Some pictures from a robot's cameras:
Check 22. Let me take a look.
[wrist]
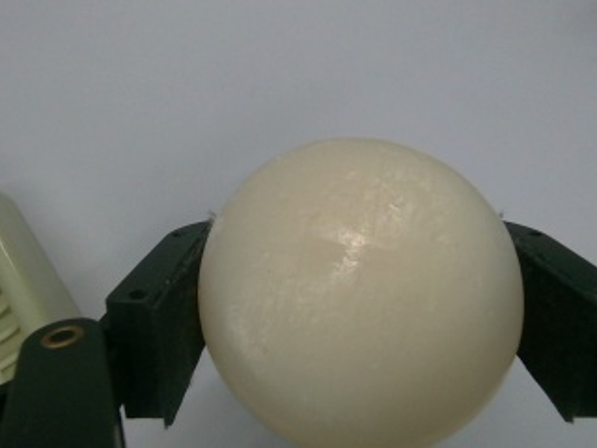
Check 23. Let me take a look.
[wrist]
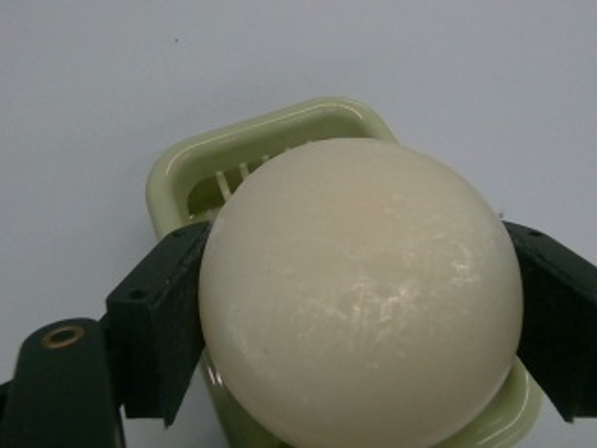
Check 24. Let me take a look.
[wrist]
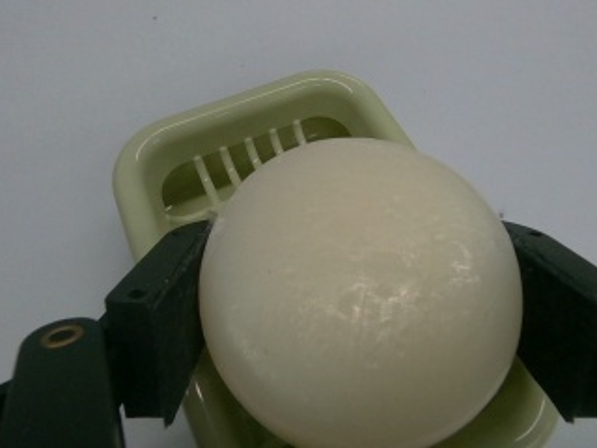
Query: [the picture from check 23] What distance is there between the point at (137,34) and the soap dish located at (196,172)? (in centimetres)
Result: 10.9 centimeters or so.
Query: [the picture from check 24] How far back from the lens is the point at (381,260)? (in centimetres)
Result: That's 7.0 centimeters.
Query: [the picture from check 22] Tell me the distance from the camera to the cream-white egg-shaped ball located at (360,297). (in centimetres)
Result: I'd say 6.8 centimeters.
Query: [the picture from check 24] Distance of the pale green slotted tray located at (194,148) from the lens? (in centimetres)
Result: It's 12.7 centimeters away.
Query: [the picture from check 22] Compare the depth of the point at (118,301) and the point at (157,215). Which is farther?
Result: The point at (157,215), by depth.
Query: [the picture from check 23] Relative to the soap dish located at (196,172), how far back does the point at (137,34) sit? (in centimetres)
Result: Around 6.3 centimeters, I think.
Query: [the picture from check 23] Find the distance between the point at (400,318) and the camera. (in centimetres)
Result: 6.6 centimeters.
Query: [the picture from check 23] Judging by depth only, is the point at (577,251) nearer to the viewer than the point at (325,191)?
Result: no
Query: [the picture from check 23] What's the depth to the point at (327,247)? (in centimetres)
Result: I'd estimate 7.2 centimeters.
